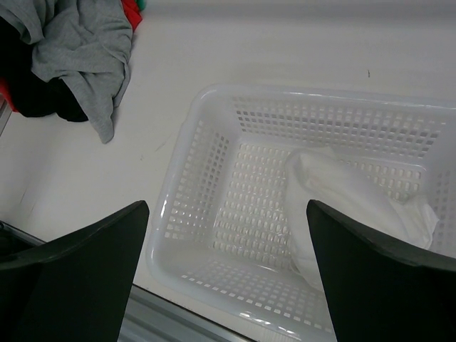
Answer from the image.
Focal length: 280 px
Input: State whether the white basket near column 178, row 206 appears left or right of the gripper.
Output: left
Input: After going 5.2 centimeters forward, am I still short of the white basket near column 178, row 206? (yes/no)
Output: yes
